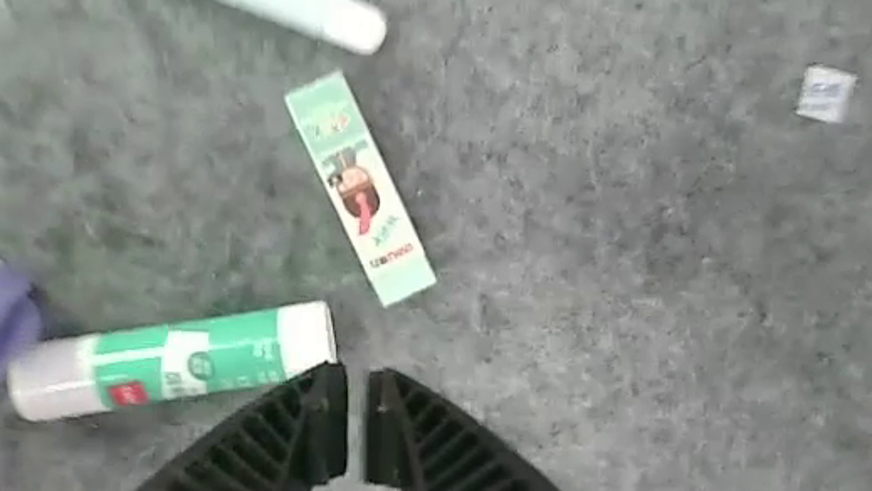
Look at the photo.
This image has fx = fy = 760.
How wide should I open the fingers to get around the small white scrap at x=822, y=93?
1.5 centimeters

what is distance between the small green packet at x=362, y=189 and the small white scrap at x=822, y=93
13.3 centimeters

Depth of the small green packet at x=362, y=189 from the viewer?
19.7 centimeters

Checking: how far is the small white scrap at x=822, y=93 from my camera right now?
21.4 centimeters

